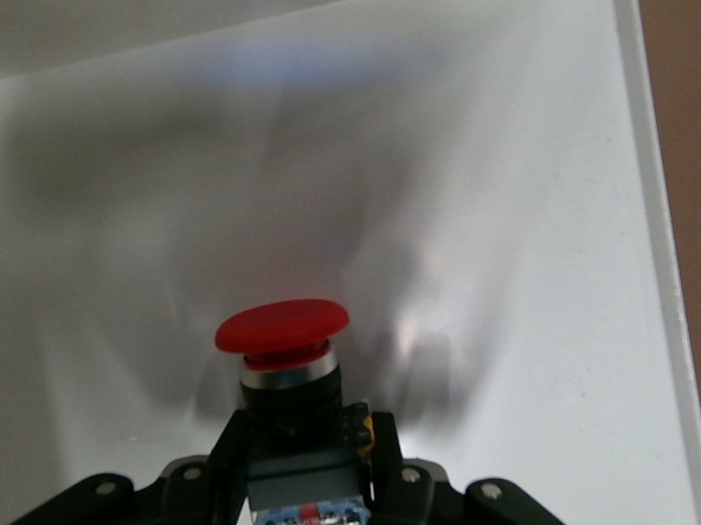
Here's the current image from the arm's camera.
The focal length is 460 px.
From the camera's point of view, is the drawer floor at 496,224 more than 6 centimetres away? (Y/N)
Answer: Y
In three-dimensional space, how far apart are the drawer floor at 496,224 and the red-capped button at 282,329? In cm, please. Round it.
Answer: Approximately 8 centimetres.
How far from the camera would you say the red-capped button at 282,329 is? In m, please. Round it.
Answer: 0.13 metres or so.
